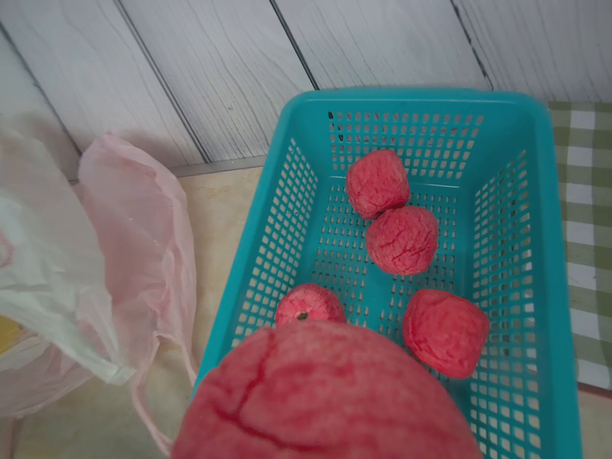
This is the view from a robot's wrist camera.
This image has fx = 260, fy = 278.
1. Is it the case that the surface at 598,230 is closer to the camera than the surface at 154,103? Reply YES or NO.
YES
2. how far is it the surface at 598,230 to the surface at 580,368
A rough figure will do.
around 14 centimeters
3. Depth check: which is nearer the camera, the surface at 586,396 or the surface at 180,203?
the surface at 586,396
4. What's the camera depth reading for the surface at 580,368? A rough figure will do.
around 21 centimeters
